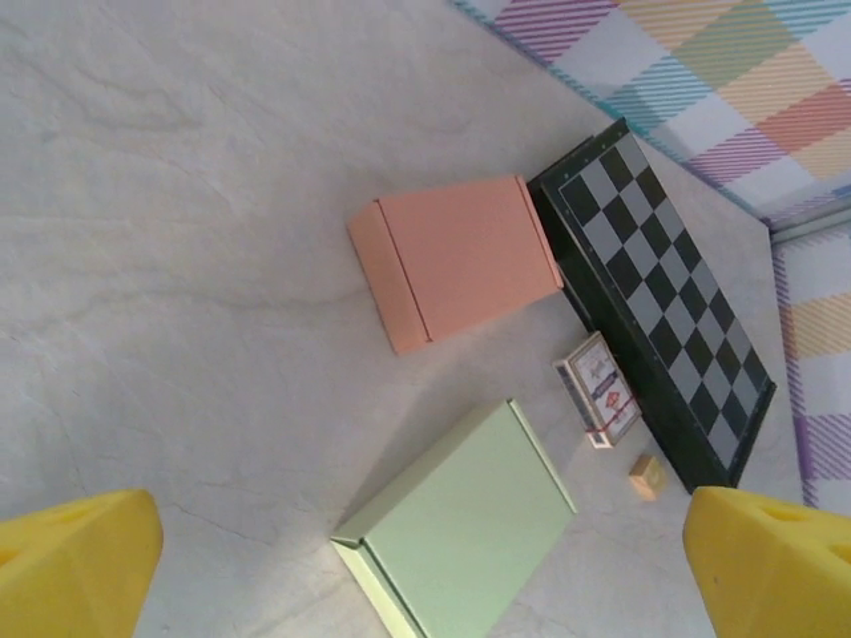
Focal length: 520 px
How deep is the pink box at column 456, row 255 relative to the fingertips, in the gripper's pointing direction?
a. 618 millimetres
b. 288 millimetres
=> b. 288 millimetres
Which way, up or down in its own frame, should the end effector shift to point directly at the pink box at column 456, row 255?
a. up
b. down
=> b. down
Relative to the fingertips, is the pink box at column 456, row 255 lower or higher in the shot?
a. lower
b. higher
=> b. higher
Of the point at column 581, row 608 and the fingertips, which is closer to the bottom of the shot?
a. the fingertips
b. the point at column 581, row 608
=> b. the point at column 581, row 608
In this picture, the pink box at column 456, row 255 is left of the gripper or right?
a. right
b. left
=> a. right
